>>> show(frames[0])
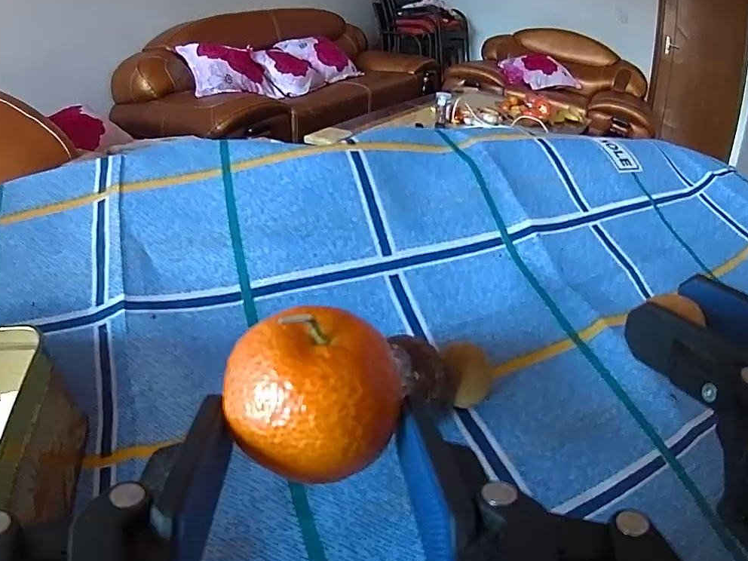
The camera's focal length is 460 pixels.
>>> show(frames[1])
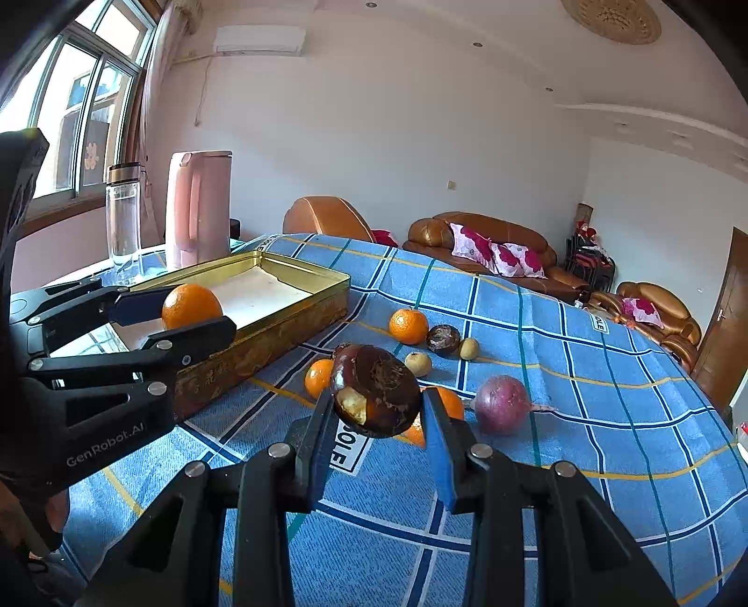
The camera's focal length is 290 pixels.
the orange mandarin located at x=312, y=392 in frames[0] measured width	1.7 inches
